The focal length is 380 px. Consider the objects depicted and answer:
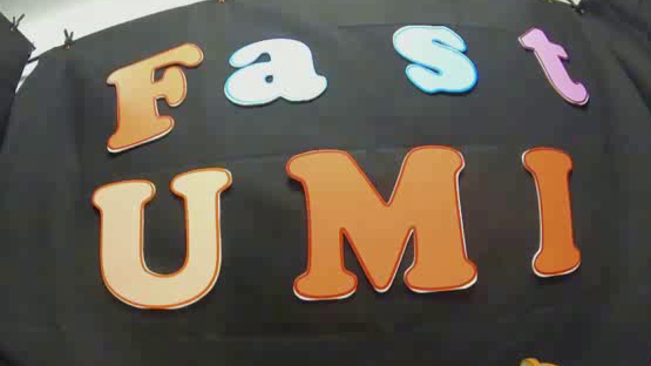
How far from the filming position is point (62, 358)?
0.493m

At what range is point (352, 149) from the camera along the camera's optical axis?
703 millimetres

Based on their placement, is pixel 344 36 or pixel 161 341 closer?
pixel 161 341

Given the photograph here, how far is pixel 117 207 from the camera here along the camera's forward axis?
2.073ft

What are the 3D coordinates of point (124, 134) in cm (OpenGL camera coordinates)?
(-42.0, 13.3, -72.2)

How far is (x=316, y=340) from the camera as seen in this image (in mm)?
567

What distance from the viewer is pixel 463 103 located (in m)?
0.758

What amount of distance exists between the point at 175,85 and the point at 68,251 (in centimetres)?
48.4

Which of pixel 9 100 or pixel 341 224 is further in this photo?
pixel 9 100

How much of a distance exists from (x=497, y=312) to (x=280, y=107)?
24.15 inches

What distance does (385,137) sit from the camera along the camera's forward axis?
717 mm

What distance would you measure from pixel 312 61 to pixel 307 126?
0.203 metres

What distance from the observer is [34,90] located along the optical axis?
0.808 m

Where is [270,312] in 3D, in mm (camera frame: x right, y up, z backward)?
(-82, -239, -575)

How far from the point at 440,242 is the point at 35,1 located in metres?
1.874

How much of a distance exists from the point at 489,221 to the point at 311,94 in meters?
0.444

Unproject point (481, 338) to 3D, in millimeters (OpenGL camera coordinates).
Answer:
(316, -293, -606)

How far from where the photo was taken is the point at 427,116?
2.432 feet

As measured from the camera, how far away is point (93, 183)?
0.661 m

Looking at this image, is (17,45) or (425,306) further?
(17,45)

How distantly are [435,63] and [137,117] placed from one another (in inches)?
27.03
